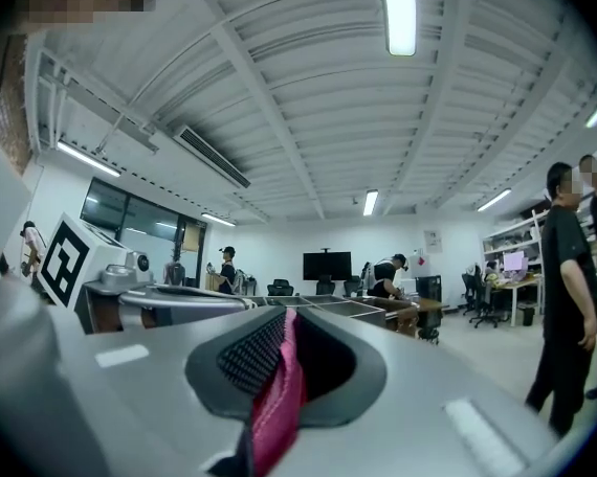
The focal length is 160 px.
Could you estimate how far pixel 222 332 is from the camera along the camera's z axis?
6.8cm

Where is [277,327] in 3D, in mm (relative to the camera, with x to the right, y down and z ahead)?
(-13, 57, 95)

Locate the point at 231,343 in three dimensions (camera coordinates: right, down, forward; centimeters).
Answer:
(-2.8, 4.6, 6.0)

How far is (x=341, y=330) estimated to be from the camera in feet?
0.25

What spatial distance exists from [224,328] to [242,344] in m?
0.01

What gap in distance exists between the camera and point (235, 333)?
68mm

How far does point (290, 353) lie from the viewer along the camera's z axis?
0.10 metres

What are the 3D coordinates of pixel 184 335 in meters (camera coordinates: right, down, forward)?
(-0.050, 0.046, 0.058)

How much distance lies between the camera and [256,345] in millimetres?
75

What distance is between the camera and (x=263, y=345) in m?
0.08

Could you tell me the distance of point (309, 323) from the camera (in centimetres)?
9.5

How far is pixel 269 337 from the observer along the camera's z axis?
87 mm

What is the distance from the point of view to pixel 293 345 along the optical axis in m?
0.10
